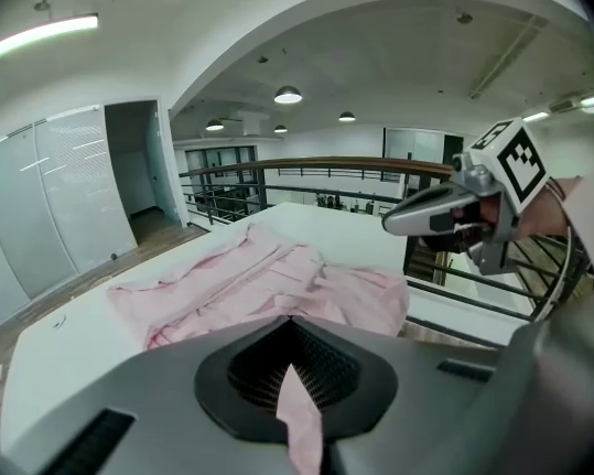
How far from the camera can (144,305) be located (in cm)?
23.2

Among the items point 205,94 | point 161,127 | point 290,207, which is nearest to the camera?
point 290,207

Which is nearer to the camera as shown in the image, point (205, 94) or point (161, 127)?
point (161, 127)

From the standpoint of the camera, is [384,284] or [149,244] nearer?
[384,284]

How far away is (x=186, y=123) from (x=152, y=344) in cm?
630.1

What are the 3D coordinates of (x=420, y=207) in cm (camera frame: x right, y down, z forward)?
(14.2, -3.4, 16.7)

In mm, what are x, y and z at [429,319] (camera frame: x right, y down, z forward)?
(921, 561, 919)

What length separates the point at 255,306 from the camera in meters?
0.26

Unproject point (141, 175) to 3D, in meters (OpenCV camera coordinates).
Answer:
(-4.661, -1.883, 3.626)

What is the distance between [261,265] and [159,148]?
10.690 ft

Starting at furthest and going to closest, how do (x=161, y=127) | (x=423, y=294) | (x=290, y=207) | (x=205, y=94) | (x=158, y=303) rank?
(x=205, y=94), (x=161, y=127), (x=423, y=294), (x=290, y=207), (x=158, y=303)

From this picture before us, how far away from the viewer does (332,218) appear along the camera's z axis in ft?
2.10

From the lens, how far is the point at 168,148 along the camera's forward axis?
2063mm

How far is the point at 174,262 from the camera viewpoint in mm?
365

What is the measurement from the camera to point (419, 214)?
0.17 metres

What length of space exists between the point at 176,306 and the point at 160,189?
3705mm

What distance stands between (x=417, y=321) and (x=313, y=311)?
3.813 feet

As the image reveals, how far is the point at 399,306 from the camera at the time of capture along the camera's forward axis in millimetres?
256

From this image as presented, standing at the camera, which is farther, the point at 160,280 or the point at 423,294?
the point at 423,294

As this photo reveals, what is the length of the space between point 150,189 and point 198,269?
5865mm

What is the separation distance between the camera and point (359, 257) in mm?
402

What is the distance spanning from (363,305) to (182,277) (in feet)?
1.21

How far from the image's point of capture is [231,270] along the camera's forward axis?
340 mm
